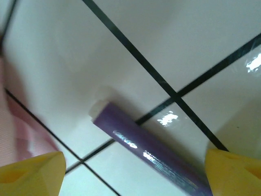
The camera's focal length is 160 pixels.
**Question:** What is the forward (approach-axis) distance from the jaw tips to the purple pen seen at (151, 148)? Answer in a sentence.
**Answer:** Counting only the direction the gripper points, the purple pen seen at (151, 148) is ahead of the jaw tips by 0.6 centimetres.

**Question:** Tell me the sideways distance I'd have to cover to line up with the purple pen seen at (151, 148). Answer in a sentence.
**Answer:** The side-to-side move that centers the gripper on the purple pen seen at (151, 148) is 1.0 centimetres to the right.

